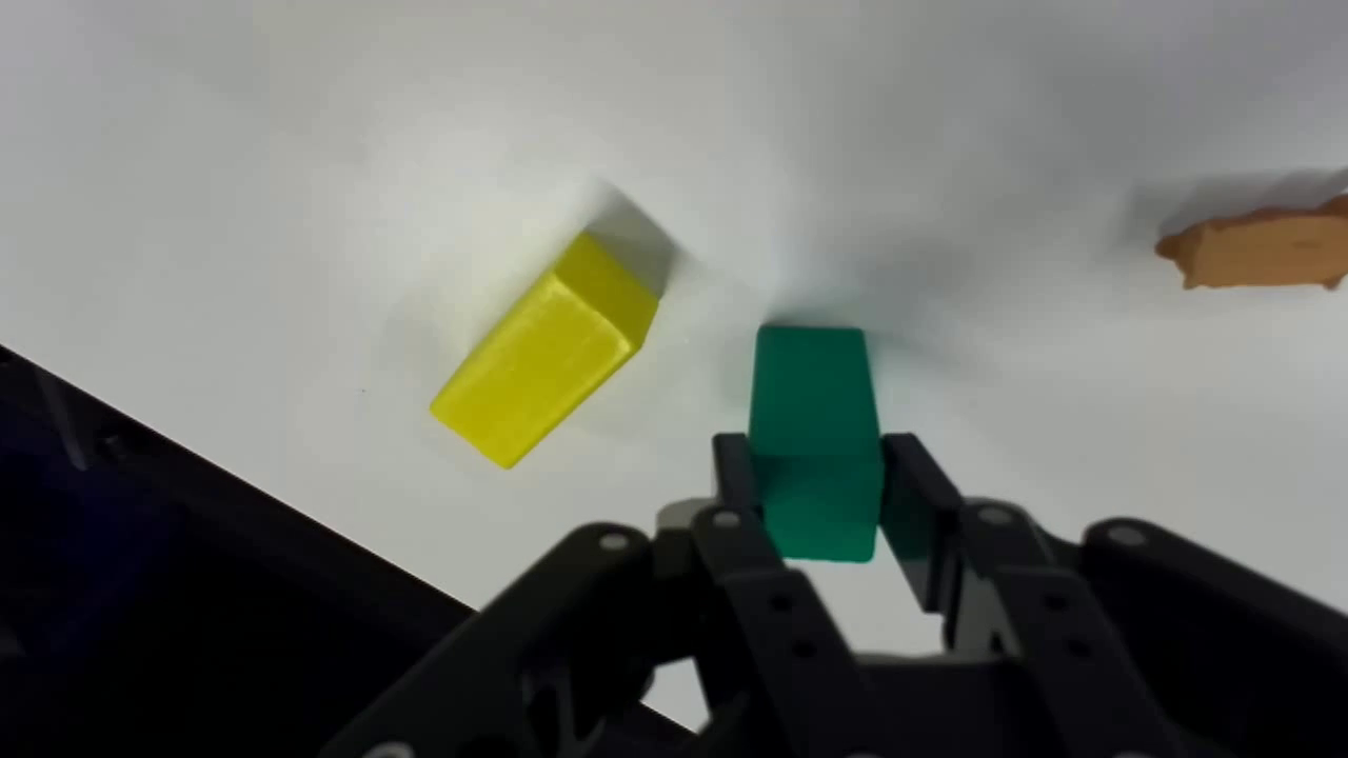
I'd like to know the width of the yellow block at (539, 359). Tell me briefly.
Best guess: 0.029 m.
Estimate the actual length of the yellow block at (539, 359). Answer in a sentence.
I'd say 0.064 m.
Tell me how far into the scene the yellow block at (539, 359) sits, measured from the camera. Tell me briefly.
0.197 m.
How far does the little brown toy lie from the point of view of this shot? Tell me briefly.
About 0.173 m from the camera.
